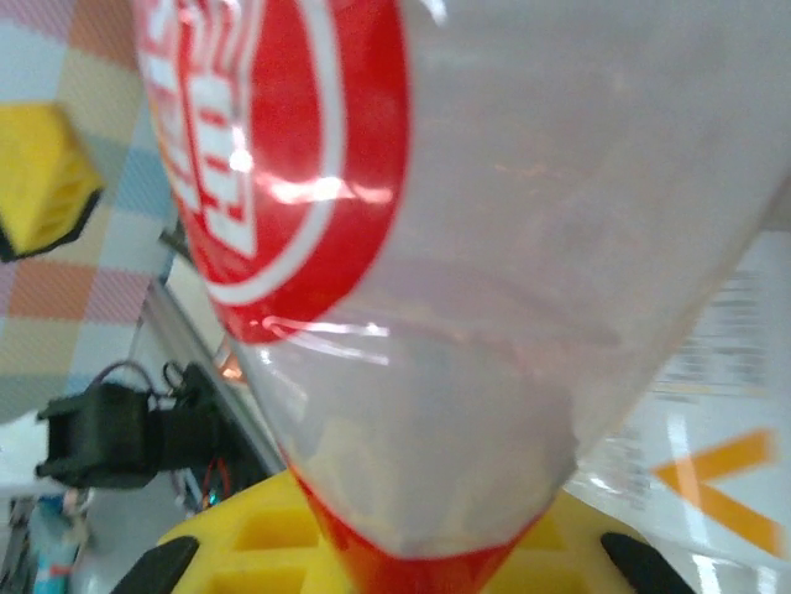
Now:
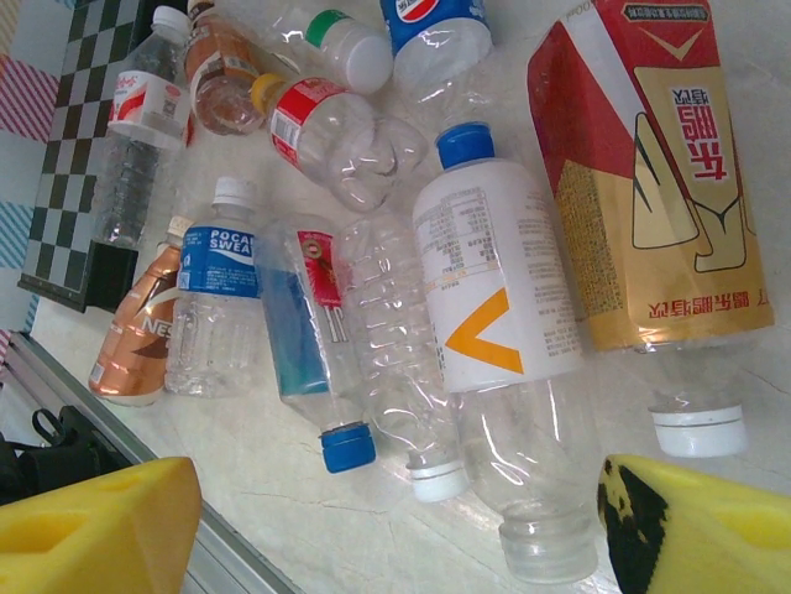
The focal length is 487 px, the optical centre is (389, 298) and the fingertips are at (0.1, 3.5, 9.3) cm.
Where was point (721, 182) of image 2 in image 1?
out of view
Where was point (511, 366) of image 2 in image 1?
[762, 543]
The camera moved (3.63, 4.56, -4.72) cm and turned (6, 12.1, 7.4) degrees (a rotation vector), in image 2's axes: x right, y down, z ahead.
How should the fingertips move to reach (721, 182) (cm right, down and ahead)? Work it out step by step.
Match in image 1: out of view, so can't triangulate
Depth by eye ≈ 17.5 cm
Right of the camera ≈ 12.1 cm
Down from the camera ≈ -4.2 cm
Offset = (right, down, depth) - fingertips = (12.1, -4.2, 17.5) - (0.1, 3.5, 9.3) = (12.0, -7.7, 8.2) cm
Would the fingertips close on that exact spot? no
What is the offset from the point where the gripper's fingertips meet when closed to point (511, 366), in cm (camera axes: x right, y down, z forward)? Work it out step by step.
Match in image 1: (762, 543)
Lens distortion: small
With the camera's turn undone = (762, 543) rotated by (-6, -12.1, -7.4) degrees = (661, 532)
Parallax in y = 532 - 366 = 166 px
Pixels from centre = 532 - 298 = 234 px
Depth = (focal length * move down - pixels from centre * move ahead) / parallax = (487 * 4.56 - 234 * (-4.72)) / 166 = (2220.72 - (-1104.48)) / 166 = 3325.2 / 166 = 20.0 cm
Right of the camera = (x - centre x) * depth / focal length = (511 - 389) * 20.0 / 487 = 5.0 cm
Down from the camera = (y - centre y) * depth / focal length = (366 - 298) * 20.0 / 487 = 2.8 cm
Offset = (right, down, depth) - fingertips = (5.0, 2.8, 20.0) - (0.1, 3.5, 9.3) = (4.9, -0.7, 10.7) cm
Would the fingertips close on that exact spot? no
